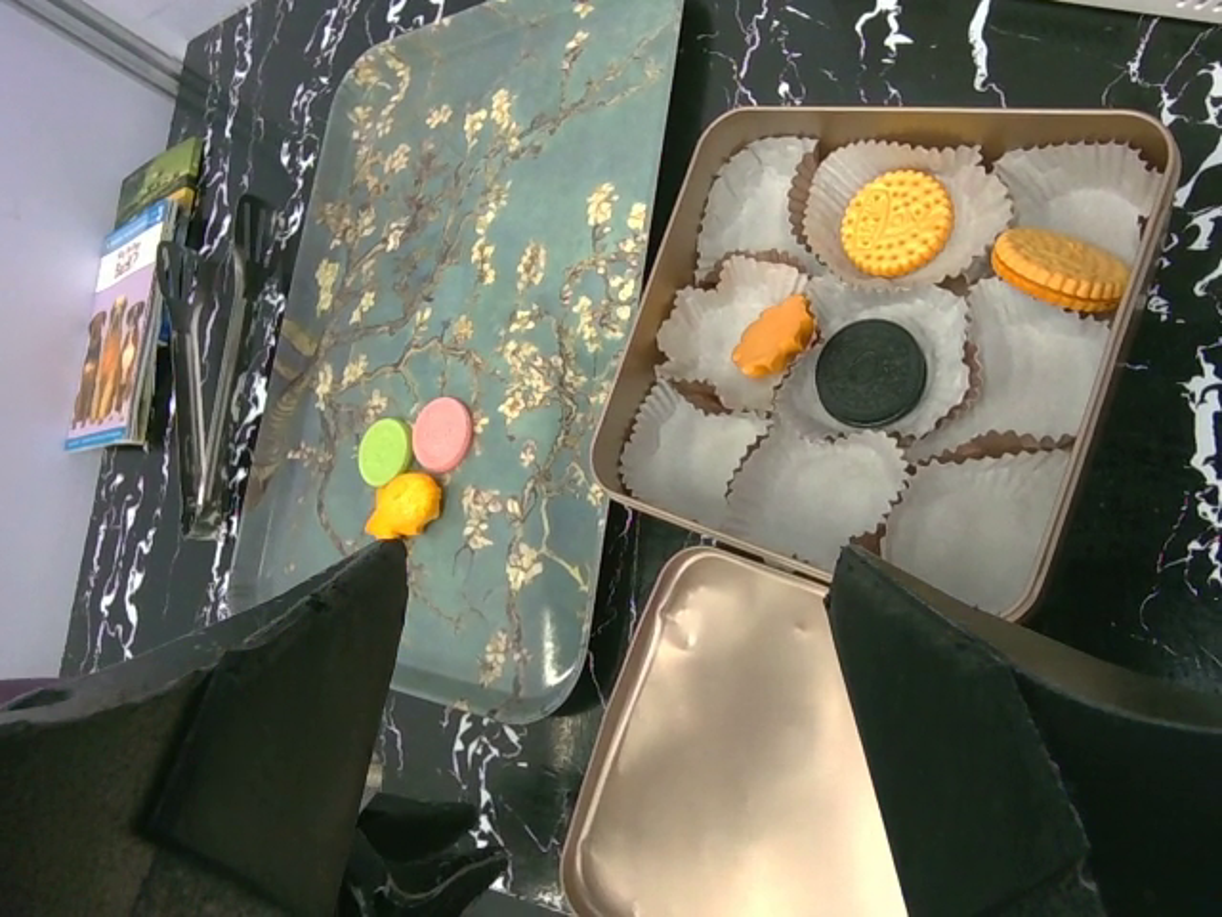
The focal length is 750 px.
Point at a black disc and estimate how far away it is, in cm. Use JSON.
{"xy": [871, 363], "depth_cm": 31.8}
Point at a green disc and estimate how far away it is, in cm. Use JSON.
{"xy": [384, 457], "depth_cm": 46.6}
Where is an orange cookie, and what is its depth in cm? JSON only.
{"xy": [898, 224], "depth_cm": 32.4}
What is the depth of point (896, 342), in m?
0.314
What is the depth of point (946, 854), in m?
0.096
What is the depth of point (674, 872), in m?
0.334
